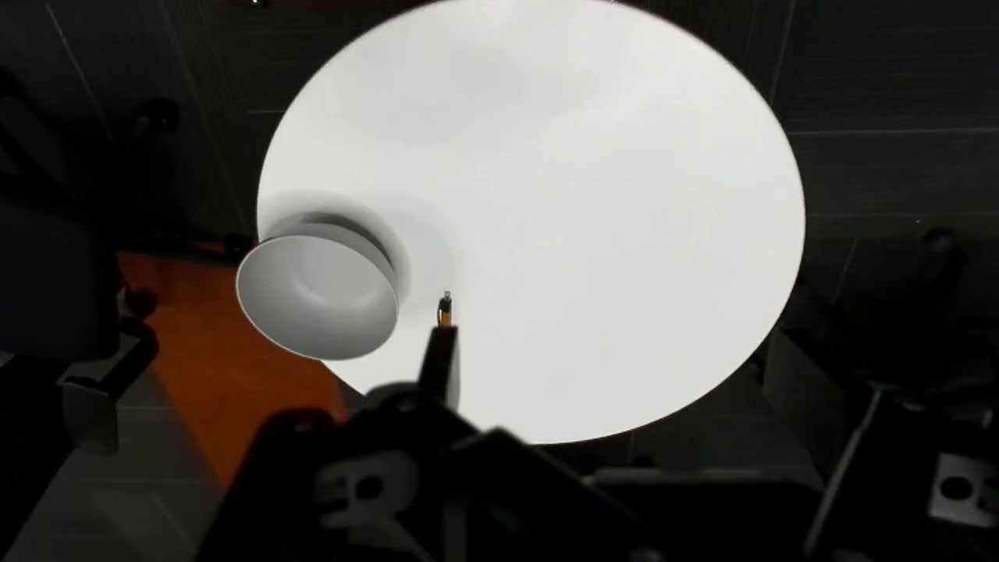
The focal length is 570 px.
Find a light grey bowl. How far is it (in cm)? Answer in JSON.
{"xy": [317, 275], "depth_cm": 66.0}
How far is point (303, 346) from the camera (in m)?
0.656
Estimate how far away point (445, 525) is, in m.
0.099
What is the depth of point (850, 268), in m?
1.522
